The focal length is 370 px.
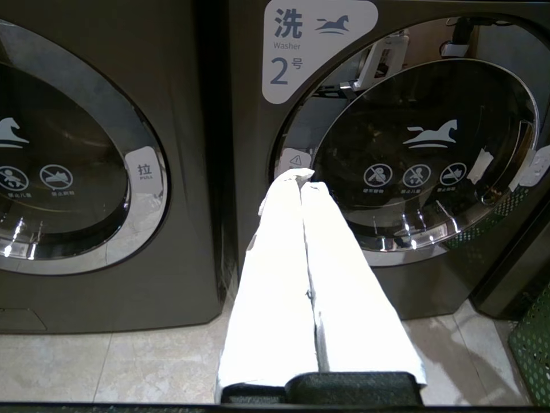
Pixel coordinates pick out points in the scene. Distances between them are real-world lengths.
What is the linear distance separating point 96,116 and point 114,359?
716mm

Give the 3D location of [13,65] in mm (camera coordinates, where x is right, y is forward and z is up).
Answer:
(-371, 527, 200)

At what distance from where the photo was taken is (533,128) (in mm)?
683

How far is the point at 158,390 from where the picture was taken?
0.961 m

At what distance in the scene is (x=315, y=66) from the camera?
0.558m

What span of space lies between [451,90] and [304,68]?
24.7cm

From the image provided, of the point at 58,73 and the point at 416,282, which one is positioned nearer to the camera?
the point at 58,73

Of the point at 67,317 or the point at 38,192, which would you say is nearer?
the point at 38,192

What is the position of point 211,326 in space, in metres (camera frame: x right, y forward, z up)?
(-0.185, 1.093, -0.348)

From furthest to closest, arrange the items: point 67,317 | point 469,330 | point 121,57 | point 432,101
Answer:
1. point 469,330
2. point 67,317
3. point 432,101
4. point 121,57

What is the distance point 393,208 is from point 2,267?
0.842 meters

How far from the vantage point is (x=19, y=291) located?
87.7cm

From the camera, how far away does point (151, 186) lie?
0.701m

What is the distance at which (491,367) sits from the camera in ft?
3.432

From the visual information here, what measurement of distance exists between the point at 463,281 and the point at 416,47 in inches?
27.70

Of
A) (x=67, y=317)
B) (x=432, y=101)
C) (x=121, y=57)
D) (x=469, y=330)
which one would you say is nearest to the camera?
(x=121, y=57)

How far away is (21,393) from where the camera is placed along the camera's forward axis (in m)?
0.931

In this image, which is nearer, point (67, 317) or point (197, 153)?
point (197, 153)

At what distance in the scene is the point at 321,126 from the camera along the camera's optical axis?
63.7cm

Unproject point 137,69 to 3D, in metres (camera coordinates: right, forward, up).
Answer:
(-0.200, 0.548, 0.200)

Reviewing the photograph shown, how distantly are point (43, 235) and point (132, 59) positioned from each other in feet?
1.472

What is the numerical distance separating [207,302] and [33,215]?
478 mm

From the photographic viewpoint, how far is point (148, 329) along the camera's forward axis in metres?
1.072
